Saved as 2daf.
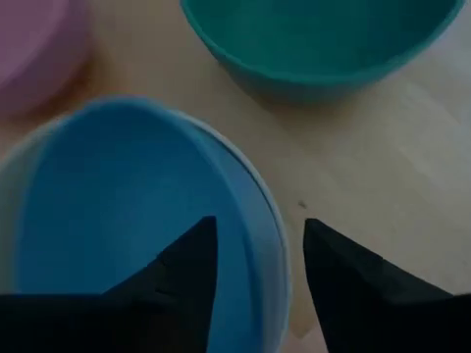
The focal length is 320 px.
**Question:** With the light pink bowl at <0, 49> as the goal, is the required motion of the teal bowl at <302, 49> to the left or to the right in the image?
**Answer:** left

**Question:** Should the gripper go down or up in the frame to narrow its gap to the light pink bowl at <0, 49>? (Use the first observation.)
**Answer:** up

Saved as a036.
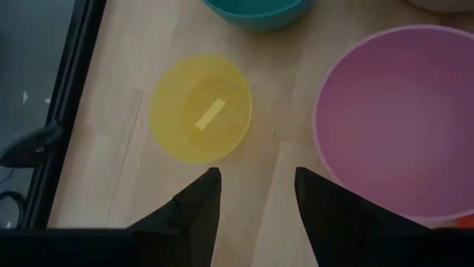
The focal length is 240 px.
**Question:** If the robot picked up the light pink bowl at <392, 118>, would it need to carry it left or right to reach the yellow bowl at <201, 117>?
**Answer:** left

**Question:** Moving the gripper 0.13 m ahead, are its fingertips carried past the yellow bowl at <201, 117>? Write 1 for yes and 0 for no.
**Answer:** 0

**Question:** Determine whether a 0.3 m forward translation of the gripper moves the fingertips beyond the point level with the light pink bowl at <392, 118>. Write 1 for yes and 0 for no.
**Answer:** 1

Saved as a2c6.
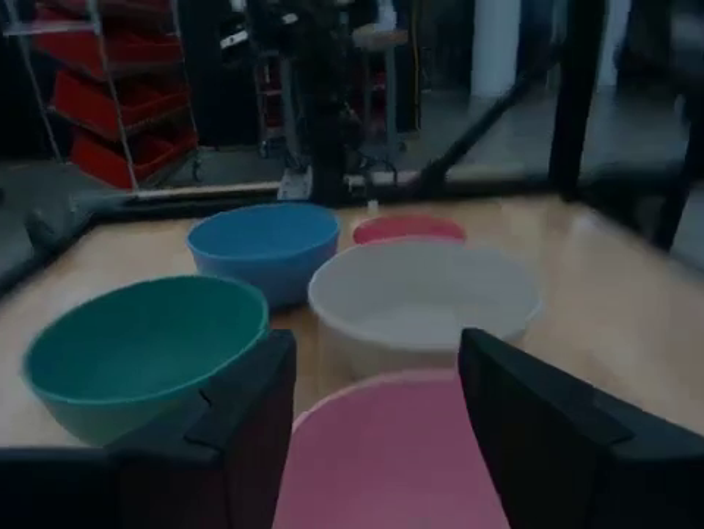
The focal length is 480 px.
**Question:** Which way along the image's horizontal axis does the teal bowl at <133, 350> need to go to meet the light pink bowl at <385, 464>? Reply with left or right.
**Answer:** right

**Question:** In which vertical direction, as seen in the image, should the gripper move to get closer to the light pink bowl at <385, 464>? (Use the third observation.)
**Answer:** down

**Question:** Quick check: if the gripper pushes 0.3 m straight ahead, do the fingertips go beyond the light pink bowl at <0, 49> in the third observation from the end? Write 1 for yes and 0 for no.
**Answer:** 1

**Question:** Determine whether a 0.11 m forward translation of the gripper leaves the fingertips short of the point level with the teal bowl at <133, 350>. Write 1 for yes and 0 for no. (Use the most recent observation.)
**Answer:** 1

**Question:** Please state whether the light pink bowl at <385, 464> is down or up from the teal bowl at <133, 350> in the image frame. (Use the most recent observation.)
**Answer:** down

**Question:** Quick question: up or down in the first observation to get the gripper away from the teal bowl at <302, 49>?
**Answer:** down

